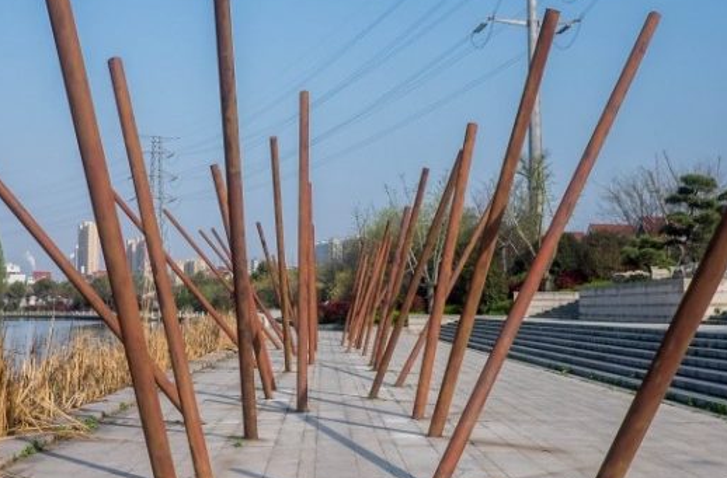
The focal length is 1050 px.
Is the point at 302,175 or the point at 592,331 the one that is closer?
the point at 302,175

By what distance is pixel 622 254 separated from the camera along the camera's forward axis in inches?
1388

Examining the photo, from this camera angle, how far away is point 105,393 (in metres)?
12.0

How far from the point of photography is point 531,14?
3074 centimetres

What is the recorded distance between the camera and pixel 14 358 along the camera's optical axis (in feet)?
29.7

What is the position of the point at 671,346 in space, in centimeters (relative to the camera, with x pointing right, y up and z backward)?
(113, -40, -400)

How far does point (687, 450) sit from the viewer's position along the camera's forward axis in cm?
775

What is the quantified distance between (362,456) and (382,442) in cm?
73

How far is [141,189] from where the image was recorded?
577 centimetres

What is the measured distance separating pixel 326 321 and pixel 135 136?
3398 cm

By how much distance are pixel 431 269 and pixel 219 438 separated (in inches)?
1230

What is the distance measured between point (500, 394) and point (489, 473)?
559cm

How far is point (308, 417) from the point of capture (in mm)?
9711

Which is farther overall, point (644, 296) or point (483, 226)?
point (644, 296)

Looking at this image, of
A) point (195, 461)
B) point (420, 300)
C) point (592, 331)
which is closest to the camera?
point (195, 461)

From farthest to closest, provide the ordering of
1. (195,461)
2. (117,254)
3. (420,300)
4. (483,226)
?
1. (420,300)
2. (483,226)
3. (195,461)
4. (117,254)

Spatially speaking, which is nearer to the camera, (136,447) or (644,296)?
(136,447)

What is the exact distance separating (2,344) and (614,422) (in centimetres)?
539

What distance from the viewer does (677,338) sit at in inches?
157

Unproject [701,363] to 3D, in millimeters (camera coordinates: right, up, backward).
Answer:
(3911, -1447, -12617)

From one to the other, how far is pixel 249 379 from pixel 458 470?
176cm

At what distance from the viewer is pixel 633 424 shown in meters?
4.04

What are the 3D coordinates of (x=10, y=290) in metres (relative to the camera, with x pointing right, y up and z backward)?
(-25.70, -3.79, -74.85)
